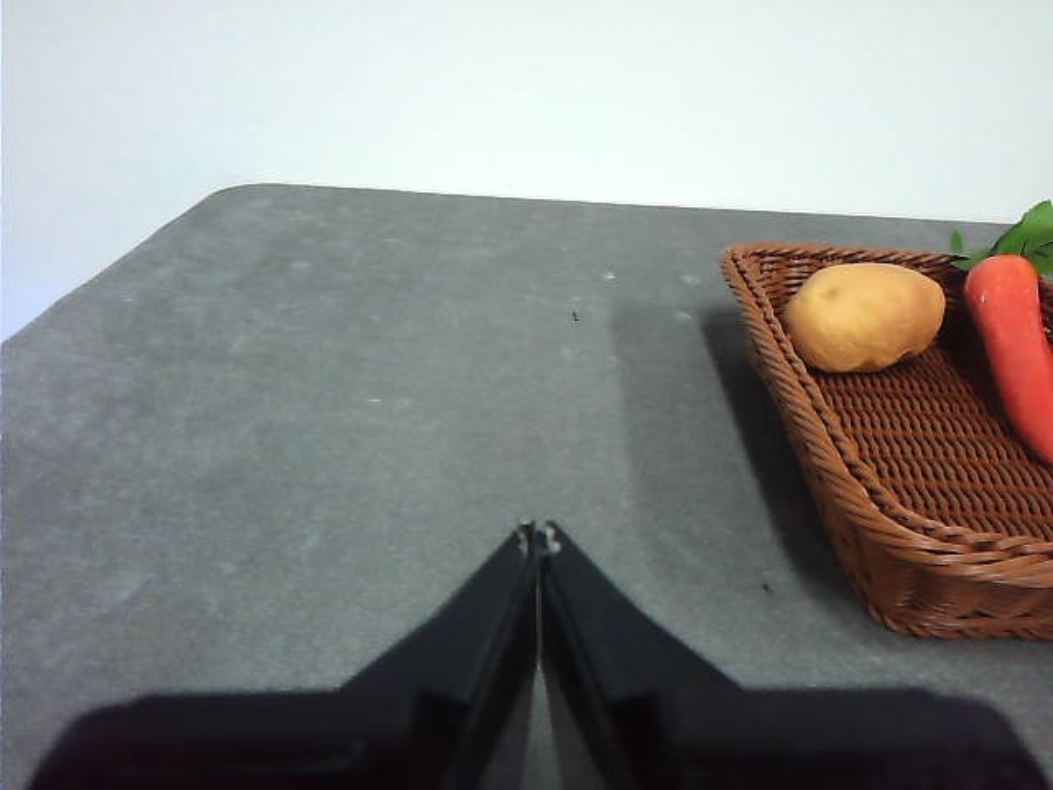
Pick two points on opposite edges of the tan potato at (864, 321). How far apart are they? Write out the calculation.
Real span ≈ 6.1 cm
Edge pixels: (864, 264), (864, 371)
Span in pixels = 371 - 264 = 107 px
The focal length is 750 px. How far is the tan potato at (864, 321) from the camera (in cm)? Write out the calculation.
Depth = focal length · real span / span in pixels = 750 · 6.1 / 107 = 42.8 cm
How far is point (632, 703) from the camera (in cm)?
6.6
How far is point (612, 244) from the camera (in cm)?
62.8
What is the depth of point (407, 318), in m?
0.476
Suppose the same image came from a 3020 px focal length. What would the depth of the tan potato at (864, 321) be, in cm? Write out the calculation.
Depth = focal length · real span / span in pixels = 3020 · 6.1 / 107 = 172.2 cm
